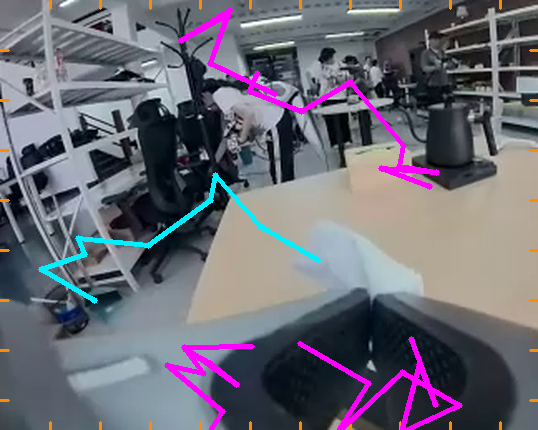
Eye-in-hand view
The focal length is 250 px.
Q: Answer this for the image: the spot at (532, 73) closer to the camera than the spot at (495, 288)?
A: No
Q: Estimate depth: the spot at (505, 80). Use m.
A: 2.36
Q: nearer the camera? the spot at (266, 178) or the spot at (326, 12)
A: spot at (266, 178)
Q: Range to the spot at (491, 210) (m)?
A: 0.34
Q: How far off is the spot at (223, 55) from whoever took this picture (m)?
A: 4.93
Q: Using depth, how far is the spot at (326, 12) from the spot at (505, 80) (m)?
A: 3.74
